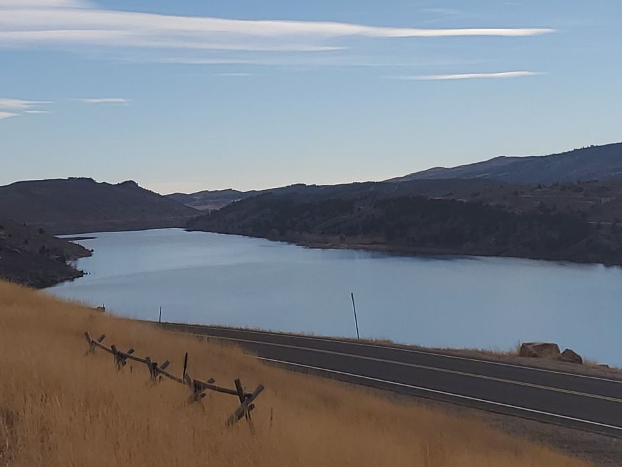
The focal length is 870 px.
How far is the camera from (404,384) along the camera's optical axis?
23.0 meters

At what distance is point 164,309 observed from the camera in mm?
59653

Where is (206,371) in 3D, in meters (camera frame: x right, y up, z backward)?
(-2.08, -2.72, -17.23)

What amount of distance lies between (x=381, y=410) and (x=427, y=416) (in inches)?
38.5

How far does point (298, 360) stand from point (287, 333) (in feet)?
30.1

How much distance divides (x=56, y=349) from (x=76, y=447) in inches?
236

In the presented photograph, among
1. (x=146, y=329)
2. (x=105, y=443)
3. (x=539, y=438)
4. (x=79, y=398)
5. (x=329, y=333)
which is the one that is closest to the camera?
(x=105, y=443)

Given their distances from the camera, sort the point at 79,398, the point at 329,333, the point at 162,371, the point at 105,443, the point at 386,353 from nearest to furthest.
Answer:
1. the point at 105,443
2. the point at 79,398
3. the point at 162,371
4. the point at 386,353
5. the point at 329,333

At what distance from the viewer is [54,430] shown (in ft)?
22.4

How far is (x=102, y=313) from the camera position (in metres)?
25.1

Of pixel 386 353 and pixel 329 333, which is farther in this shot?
pixel 329 333

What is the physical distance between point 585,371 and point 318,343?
9592 mm

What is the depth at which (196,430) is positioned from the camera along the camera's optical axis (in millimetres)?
8052

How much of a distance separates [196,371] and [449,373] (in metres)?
10.4

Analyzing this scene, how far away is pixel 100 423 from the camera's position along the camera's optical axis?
24.0ft

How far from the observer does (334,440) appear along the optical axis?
31.4ft

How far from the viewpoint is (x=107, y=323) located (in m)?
21.0

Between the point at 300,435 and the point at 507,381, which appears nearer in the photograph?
the point at 300,435

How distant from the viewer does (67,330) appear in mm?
17728

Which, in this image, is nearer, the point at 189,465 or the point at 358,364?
the point at 189,465

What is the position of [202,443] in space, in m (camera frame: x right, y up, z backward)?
(-0.95, -1.84, -7.62)

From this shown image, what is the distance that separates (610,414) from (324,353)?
11.3 metres

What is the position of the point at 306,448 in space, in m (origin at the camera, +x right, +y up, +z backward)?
(-0.05, -2.06, -8.41)
